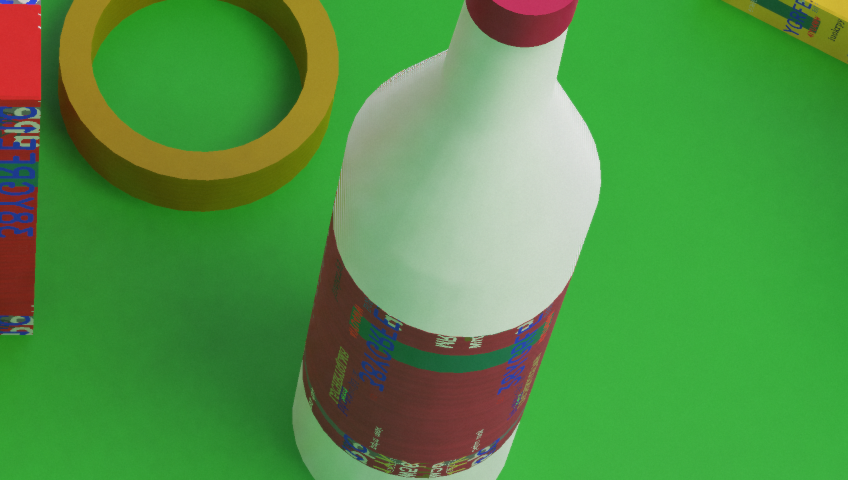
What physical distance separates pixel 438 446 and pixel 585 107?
0.616ft

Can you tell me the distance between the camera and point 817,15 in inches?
48.36

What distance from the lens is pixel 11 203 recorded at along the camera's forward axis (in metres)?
1.069

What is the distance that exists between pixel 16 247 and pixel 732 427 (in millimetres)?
259

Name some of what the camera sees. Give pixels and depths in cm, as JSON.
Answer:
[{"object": "bottle", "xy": [447, 255], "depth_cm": 97.2}]

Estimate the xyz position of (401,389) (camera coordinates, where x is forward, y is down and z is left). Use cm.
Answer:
(104.9, 4.6, 0.7)

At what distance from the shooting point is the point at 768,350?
1.189 m

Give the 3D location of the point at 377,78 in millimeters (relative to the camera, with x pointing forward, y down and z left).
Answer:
(1219, -58, 17)

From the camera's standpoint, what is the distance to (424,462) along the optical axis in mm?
1096

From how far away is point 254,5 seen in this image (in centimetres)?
121.9

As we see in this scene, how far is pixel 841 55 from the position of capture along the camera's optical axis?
1.241 metres

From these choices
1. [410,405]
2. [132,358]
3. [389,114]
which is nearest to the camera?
[389,114]

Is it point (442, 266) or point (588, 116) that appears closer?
point (442, 266)

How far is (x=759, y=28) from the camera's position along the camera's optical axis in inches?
49.11

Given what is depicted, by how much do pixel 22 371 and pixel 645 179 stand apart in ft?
0.768

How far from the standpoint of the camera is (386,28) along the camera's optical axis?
1.229 metres

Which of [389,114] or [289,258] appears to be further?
[289,258]

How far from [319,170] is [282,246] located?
0.033 meters
